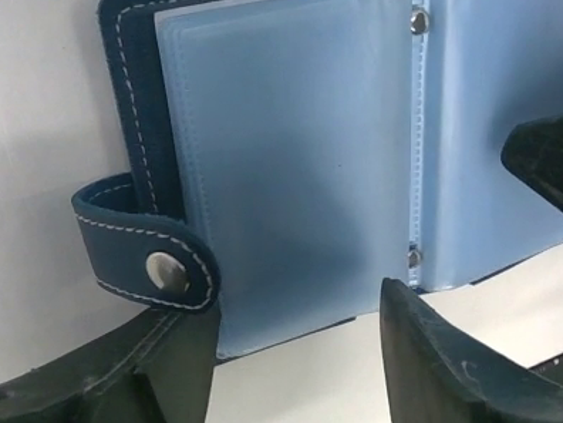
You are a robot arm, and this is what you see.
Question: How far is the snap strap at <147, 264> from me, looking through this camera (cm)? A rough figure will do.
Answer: about 11 cm

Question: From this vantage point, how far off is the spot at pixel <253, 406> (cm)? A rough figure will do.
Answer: about 18 cm

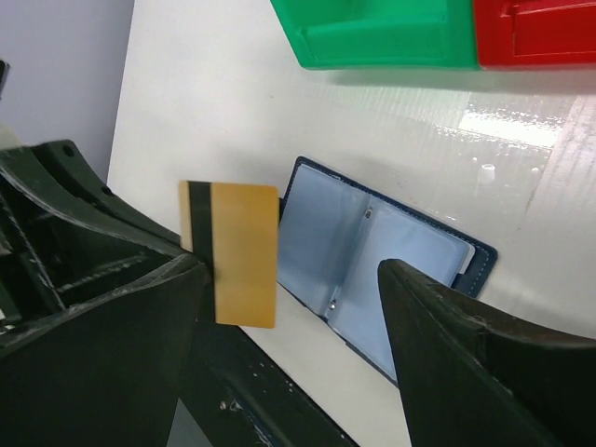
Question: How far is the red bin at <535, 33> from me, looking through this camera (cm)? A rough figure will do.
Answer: about 15 cm

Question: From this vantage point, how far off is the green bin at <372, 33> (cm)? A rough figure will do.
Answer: about 20 cm

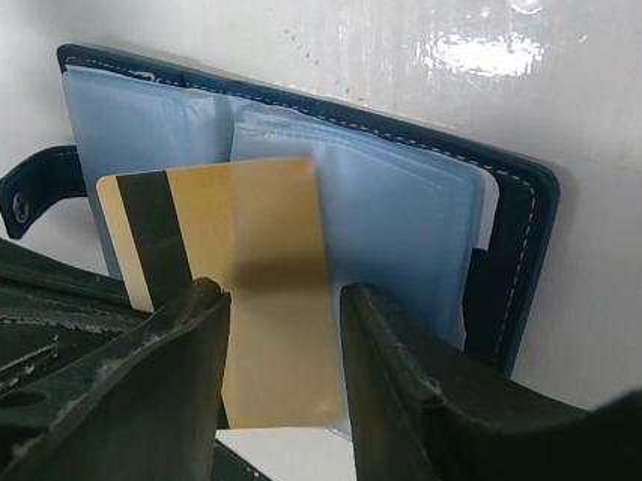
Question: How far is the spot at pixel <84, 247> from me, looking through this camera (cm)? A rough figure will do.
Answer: about 26 cm

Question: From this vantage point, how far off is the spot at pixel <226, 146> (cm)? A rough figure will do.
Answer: about 15 cm

